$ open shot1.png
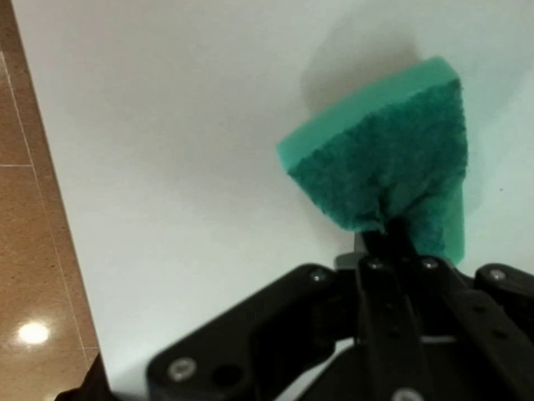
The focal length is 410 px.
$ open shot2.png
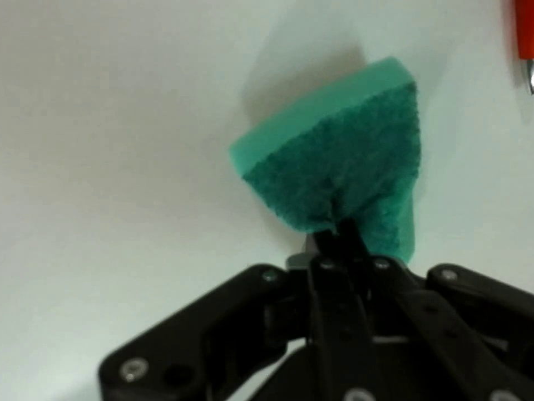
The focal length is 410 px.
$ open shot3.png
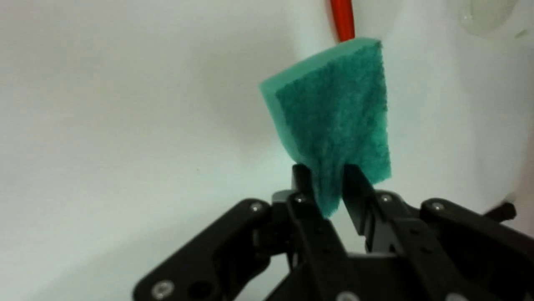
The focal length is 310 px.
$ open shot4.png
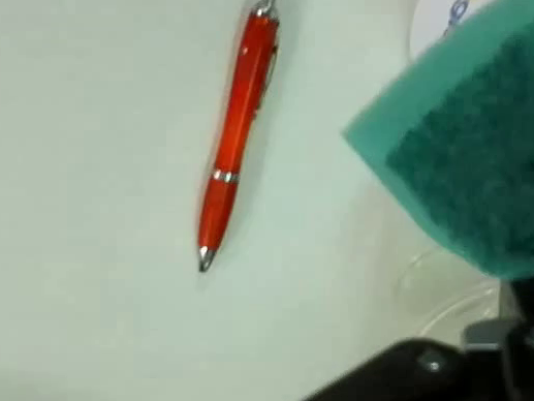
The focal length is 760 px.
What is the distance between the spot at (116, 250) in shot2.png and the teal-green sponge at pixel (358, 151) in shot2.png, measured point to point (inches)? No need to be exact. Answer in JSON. {"value_in": 4}
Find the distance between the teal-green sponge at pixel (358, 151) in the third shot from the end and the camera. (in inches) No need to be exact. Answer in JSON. {"value_in": 6}
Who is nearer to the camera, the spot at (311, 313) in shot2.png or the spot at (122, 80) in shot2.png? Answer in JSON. {"value": "spot at (311, 313) in shot2.png"}
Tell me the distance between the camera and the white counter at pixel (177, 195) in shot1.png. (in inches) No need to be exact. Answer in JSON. {"value_in": 7}
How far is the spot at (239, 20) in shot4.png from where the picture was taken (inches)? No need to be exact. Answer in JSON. {"value_in": 13}
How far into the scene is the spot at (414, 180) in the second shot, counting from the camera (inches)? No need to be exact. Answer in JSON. {"value_in": 6}
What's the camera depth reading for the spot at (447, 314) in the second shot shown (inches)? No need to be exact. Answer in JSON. {"value_in": 4}
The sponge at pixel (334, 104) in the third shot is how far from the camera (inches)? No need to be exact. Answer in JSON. {"value_in": 6}
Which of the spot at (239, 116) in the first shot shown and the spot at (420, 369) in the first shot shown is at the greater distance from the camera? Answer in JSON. {"value": "spot at (239, 116) in the first shot shown"}
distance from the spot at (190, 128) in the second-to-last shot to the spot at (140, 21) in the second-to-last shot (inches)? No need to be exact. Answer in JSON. {"value_in": 3}
